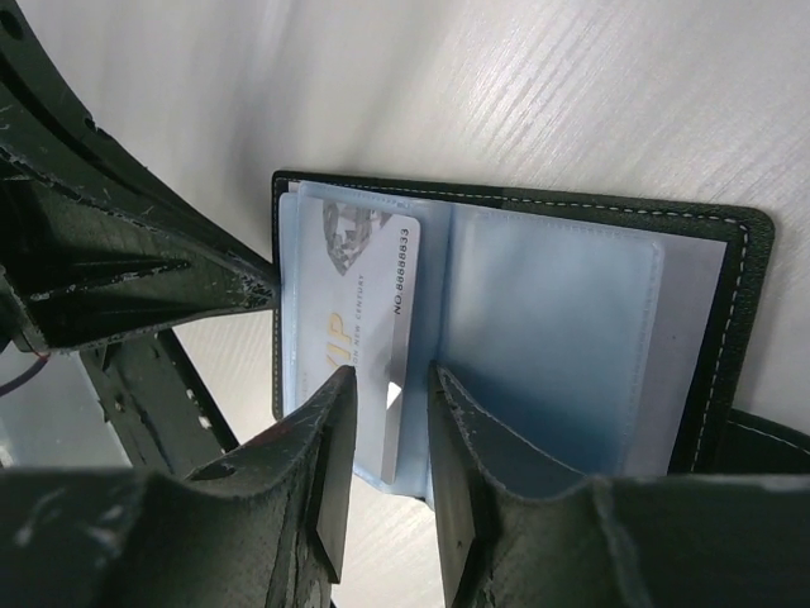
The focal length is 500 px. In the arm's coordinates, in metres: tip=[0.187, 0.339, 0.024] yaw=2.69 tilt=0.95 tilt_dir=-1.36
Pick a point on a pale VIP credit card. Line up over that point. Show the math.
Pale VIP credit card: at (358, 252)
Going straight down, the gripper lands at: (395, 374)
Offset right in the image: about -0.015 m
Offset up in the image: about 0.036 m
Image right, in the arm's axes = (cos(yaw), sin(yaw)) = (cos(2.69), sin(2.69)) = (-0.900, 0.436)
Image up, in the arm's axes = (-sin(yaw), cos(yaw)) = (-0.436, -0.900)
Move = offset right * image right + offset up * image up = -0.015 * (-0.900, 0.436) + 0.036 * (-0.436, -0.900) = (-0.002, -0.039) m
Goal = tip + move = (0.187, 0.339) + (-0.002, -0.039) = (0.185, 0.300) m
Length of the move = sqrt((-0.002)^2 + (-0.039)^2) = 0.039 m
Lined up before the move (within 0.02 m)? 0.039 >= 0.02, so no
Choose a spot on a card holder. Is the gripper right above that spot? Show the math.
Card holder: at (690, 250)
Going straight down, the gripper lands at: (395, 374)
Offset right in the image: about 0.074 m
Offset up in the image: about 0.040 m
Image right, in the arm's axes = (cos(yaw), sin(yaw)) = (cos(2.69), sin(2.69)) = (-0.900, 0.436)
Image up, in the arm's axes = (-sin(yaw), cos(yaw)) = (-0.436, -0.900)
Move = offset right * image right + offset up * image up = 0.074 * (-0.900, 0.436) + 0.040 * (-0.436, -0.900) = (-0.084, -0.004) m
Goal = tip + move = (0.187, 0.339) + (-0.084, -0.004) = (0.103, 0.335) m
Length of the move = sqrt((-0.084)^2 + (-0.004)^2) = 0.084 m
Lined up (within 0.02 m)? 0.084 >= 0.02, so no
